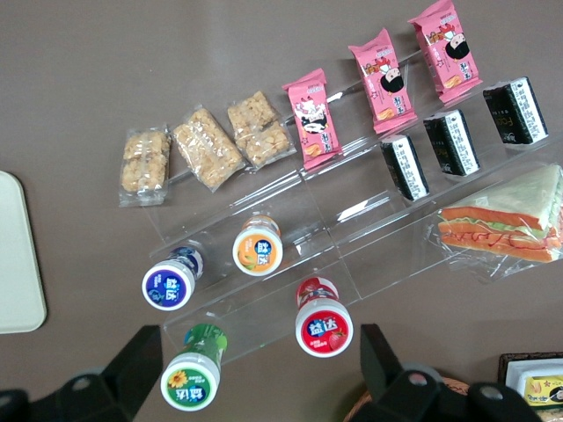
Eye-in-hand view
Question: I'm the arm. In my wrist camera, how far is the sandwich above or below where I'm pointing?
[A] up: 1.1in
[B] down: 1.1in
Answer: [A] up: 1.1in

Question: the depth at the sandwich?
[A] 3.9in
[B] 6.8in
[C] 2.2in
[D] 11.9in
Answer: [D] 11.9in

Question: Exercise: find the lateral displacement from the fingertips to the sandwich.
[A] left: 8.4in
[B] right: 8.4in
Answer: [B] right: 8.4in

